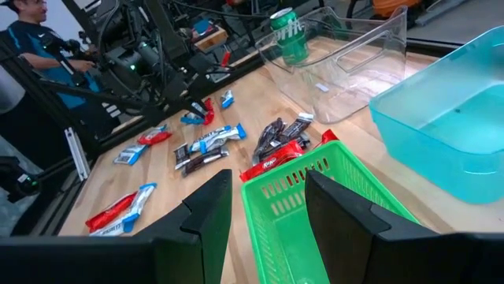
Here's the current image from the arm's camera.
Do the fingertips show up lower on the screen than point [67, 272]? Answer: no
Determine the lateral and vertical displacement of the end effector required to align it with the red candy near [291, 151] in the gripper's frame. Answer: 4.3 centimeters right and 8.0 centimeters down
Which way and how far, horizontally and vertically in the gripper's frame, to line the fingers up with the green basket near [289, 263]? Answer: 2.5 centimeters right and 13.6 centimeters down
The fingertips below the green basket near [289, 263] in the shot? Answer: no
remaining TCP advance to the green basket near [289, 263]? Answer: 8.8 centimeters
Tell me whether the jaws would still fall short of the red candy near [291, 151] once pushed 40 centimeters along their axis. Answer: no
